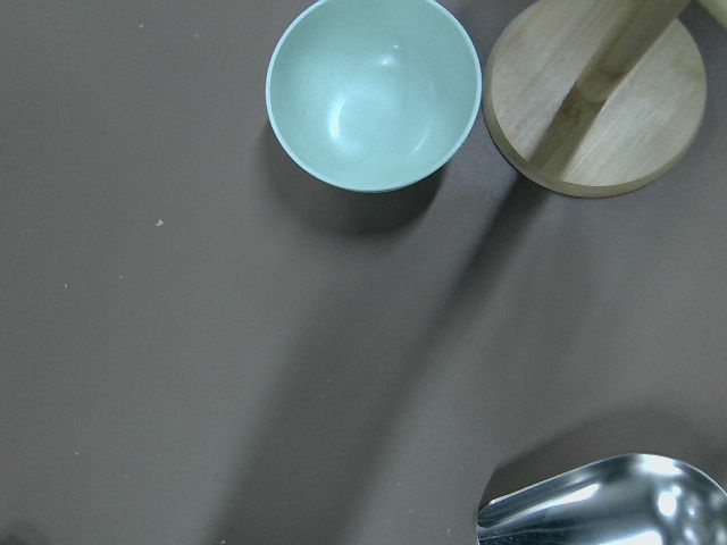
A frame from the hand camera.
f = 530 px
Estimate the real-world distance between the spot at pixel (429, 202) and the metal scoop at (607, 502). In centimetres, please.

It's about 22.7 centimetres.

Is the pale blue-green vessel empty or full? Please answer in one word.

Empty

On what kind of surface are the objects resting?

A plain, dark grey surface

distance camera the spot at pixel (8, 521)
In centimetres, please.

It's about 37.3 centimetres away.

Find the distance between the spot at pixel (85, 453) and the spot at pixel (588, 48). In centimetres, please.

~46.0 centimetres

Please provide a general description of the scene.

The photo looks down on a plain surface with a few objects placed near its edges. A pale blue-green rounded vessel stands near the top, beside a round wooden base with a post rising from it. A shiny metal object with a curved, hollow shape is partly visible in the lower right corner, and long soft shadows cross the middle.

